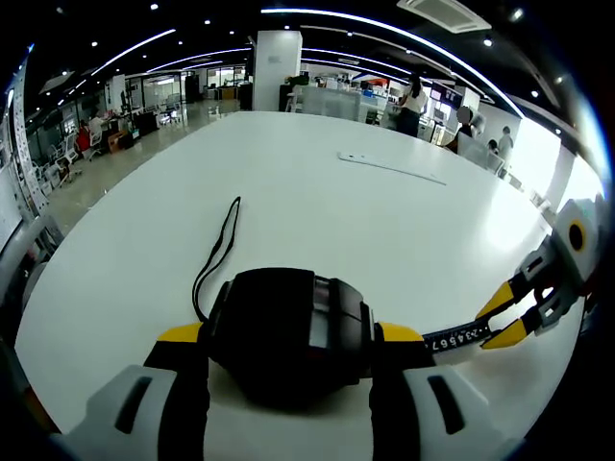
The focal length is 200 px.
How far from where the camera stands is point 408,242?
0.752 ft

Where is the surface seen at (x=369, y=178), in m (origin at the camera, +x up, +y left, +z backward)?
(0.102, -0.131, -0.355)

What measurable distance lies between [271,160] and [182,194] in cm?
18.0

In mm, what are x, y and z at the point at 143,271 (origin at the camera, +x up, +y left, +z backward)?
(-39, 159, -160)

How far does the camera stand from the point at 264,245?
206 millimetres

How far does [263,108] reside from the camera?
4273 millimetres

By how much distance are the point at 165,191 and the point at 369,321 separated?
324 mm

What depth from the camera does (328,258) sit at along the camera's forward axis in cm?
20.0

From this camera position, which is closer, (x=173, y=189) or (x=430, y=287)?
(x=430, y=287)

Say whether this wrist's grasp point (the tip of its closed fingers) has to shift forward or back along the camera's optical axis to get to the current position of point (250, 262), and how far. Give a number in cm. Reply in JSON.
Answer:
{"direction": "forward", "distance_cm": 7.1}

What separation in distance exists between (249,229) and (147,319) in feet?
0.472

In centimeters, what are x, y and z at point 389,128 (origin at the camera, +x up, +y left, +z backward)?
(158.7, -136.9, -257.4)

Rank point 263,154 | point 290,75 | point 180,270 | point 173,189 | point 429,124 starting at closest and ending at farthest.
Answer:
point 180,270 → point 173,189 → point 263,154 → point 429,124 → point 290,75

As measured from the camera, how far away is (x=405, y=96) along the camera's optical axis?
209.6cm

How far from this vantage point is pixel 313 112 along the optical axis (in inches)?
53.63

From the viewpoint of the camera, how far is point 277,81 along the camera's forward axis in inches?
153.42

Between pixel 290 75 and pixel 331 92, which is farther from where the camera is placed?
pixel 290 75

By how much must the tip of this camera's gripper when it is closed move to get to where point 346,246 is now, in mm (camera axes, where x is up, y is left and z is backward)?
(44, -47, -99)

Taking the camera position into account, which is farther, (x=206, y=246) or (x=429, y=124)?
(x=429, y=124)

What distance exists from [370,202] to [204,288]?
0.249 meters

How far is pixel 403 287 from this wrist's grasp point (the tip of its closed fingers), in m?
0.117

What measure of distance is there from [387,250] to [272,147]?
0.342 m

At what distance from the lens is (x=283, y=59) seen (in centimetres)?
357.7

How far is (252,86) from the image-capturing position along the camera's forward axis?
4.068 meters

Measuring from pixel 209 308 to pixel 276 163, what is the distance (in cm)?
28.8

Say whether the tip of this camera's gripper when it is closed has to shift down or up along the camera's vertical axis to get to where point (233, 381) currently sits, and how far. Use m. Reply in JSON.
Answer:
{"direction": "down", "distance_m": 0.043}

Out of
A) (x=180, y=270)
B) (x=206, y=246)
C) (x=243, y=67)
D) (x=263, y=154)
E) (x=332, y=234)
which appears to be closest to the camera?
(x=180, y=270)
